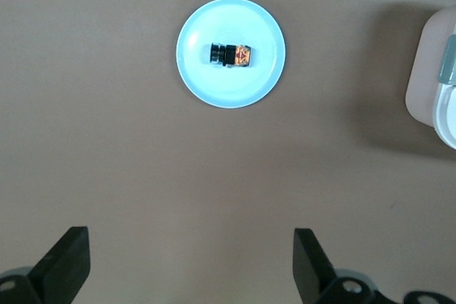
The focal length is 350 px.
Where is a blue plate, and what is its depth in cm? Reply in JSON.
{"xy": [230, 92], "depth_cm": 61.6}
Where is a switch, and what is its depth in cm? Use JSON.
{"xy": [230, 55], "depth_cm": 58.4}
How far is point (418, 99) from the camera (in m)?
0.553
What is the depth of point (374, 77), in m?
0.609
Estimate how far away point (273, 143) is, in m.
0.635
